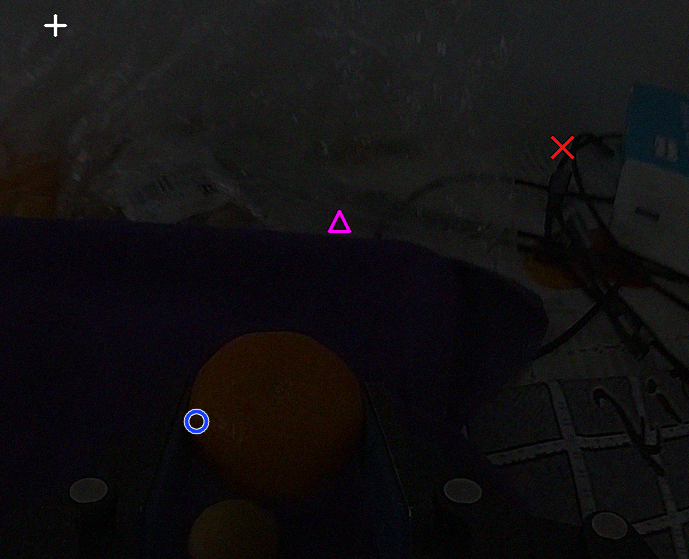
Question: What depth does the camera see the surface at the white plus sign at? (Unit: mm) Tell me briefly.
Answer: The surface at the white plus sign sits about 248 mm away.

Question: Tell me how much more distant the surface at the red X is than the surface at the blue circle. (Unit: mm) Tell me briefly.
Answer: Roughly 248 mm.

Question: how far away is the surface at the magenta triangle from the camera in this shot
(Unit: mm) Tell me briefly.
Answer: Roughly 242 mm from the viewpoint.

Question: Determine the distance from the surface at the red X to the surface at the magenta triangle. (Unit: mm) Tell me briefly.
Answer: Close to 212 mm.

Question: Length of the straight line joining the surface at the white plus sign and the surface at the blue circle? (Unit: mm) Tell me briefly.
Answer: Roughly 283 mm.

